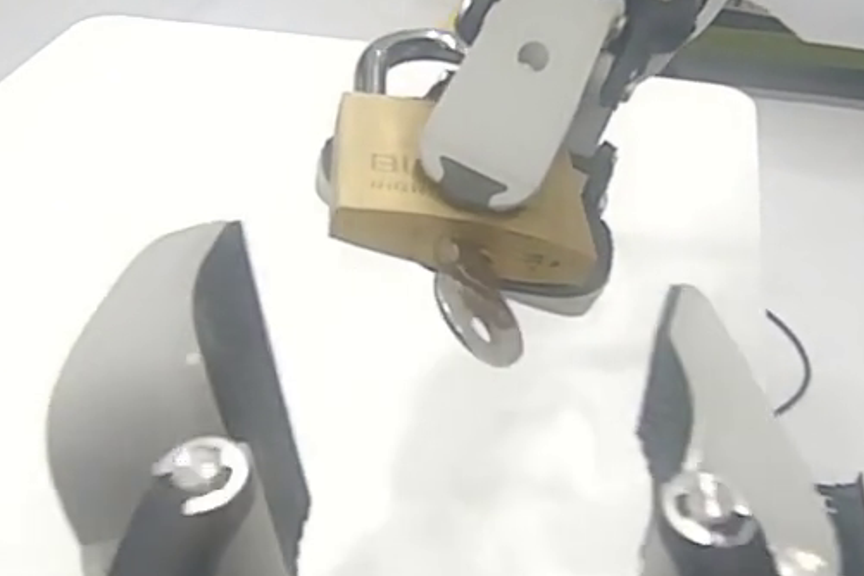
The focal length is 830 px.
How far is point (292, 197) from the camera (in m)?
0.54
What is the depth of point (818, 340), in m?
1.31
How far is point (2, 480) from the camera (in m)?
0.38
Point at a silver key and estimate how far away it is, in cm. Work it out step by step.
Position in the image: (482, 325)
Endpoints: (445, 264), (509, 365)
Span in the image = √((509 - 445)² + (365 - 264)²) = 120 px
Real span ≈ 1.9 cm
Depth = focal length · real span / span in the image = 830 · 1.9 / 120 = 13.1 cm
